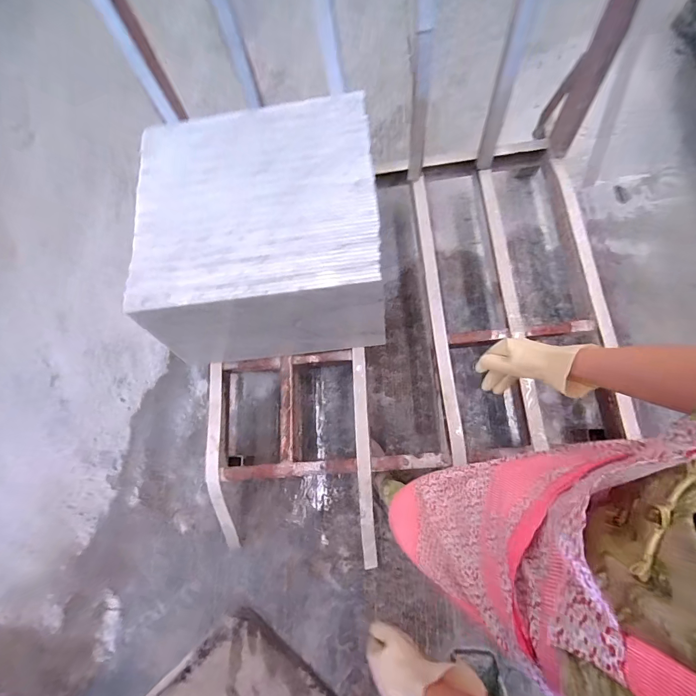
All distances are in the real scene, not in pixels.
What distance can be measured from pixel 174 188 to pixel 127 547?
3.371ft

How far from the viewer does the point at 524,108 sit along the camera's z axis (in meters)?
1.591

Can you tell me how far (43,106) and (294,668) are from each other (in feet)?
7.676

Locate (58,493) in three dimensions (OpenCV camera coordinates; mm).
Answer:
(-898, 451, 1099)

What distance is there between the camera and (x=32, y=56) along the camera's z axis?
159.1 cm

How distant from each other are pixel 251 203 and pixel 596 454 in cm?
85.9

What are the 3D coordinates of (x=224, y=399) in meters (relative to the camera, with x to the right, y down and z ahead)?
(-0.373, 0.156, 1.069)

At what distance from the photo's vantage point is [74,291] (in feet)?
4.410

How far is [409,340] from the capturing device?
126.9 centimetres

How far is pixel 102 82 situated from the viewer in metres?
1.548

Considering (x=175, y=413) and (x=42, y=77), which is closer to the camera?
(x=175, y=413)

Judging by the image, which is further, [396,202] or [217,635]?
[396,202]

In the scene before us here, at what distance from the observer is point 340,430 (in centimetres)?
115.7

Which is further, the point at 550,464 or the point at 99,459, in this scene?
the point at 99,459

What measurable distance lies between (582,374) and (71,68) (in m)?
2.270

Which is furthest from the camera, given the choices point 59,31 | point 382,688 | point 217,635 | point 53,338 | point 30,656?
point 59,31

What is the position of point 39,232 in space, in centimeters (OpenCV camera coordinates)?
(-125.5, -47.0, 144.4)

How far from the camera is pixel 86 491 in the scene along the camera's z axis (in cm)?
110.1

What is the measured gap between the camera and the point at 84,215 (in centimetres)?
147.6

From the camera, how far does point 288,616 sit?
3.140ft

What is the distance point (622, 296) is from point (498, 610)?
1.260 m

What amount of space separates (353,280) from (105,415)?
1001mm

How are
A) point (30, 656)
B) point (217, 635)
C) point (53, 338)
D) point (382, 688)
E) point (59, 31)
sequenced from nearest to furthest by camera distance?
point (382, 688), point (217, 635), point (30, 656), point (53, 338), point (59, 31)
